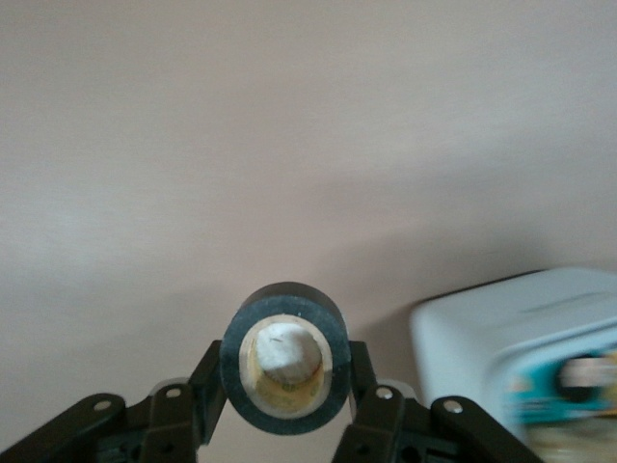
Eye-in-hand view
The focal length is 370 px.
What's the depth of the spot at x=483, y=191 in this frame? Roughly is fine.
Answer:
about 12 inches
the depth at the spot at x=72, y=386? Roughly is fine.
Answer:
about 11 inches
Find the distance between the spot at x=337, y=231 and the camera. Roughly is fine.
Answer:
about 11 inches
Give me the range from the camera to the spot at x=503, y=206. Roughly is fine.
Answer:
about 12 inches
